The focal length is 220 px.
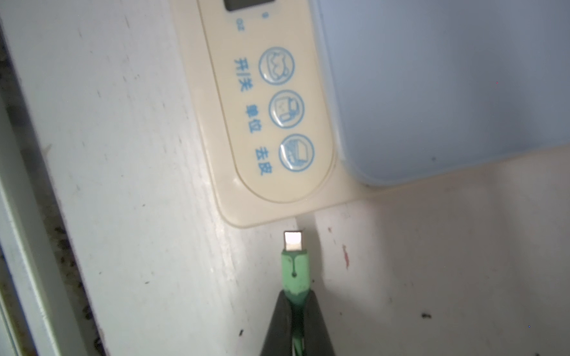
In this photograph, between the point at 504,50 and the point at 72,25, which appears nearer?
the point at 504,50

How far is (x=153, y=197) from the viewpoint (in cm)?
9.8

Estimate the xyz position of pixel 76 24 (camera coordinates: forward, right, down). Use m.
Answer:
(0.098, -0.089, -0.061)

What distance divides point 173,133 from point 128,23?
47mm

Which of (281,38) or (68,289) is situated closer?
(281,38)

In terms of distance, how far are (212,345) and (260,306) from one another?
2.8cm

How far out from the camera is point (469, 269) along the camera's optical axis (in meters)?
0.094

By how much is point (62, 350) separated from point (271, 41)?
0.509 feet

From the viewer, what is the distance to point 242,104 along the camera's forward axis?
0.089 m

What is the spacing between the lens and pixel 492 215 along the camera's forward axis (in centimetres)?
9.3

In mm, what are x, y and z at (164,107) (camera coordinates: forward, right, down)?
(96, -52, -28)

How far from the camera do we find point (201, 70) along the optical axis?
0.308 feet

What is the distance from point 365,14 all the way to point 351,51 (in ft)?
0.043

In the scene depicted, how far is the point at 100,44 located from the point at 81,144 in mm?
41

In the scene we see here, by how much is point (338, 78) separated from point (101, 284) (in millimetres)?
130

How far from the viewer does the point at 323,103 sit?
85 mm

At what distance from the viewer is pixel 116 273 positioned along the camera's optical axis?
10.0 cm

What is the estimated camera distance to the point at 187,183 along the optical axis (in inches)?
3.81

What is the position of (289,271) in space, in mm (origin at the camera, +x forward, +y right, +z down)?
(83, 2, 34)

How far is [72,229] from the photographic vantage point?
10.0 cm

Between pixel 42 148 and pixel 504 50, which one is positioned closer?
pixel 504 50
